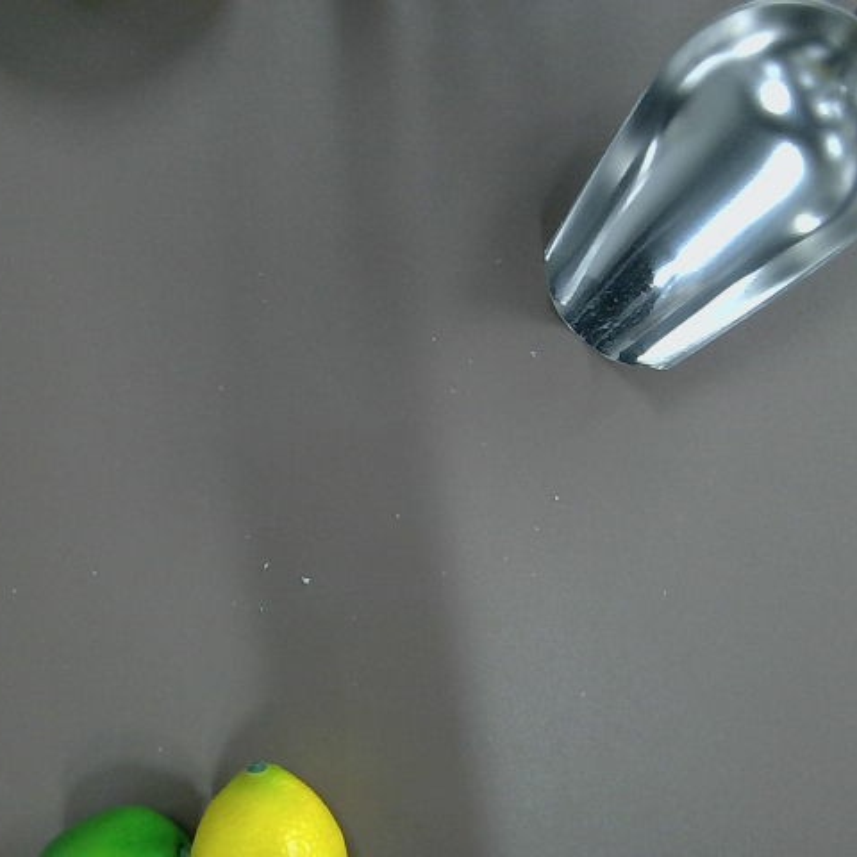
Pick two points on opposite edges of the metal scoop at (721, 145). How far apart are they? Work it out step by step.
Physical span ≈ 9.6 cm
Opposite edges: (647, 91), (853, 242)
Span in the image = sqrt((853 - 647)^2 + (242 - 91)^2) = 255 px
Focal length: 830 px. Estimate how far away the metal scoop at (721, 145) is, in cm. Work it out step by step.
Distance from the camera = focal length * physical span / span in the image = 830 * 9.6 / 255 = 31.2 cm
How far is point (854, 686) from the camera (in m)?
0.35
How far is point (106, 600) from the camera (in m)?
0.38
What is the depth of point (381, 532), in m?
0.37
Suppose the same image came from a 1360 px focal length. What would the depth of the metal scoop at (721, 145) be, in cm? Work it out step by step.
Distance from the camera = focal length * physical span / span in the image = 1360 * 9.6 / 255 = 51.2 cm
